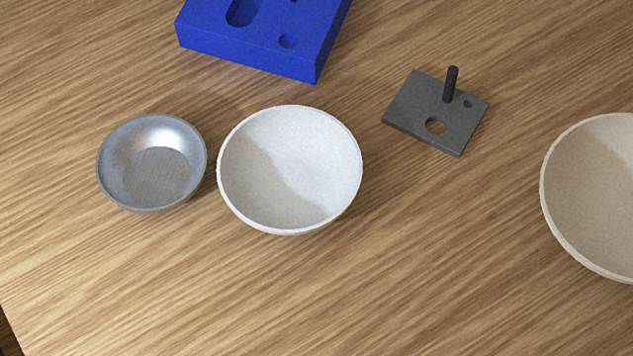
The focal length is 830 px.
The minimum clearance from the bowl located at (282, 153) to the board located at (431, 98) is 2.0 in.
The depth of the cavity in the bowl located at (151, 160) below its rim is 1.0 in.
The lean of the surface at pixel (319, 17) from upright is 90 deg.
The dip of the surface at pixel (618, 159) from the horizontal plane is 32 deg.
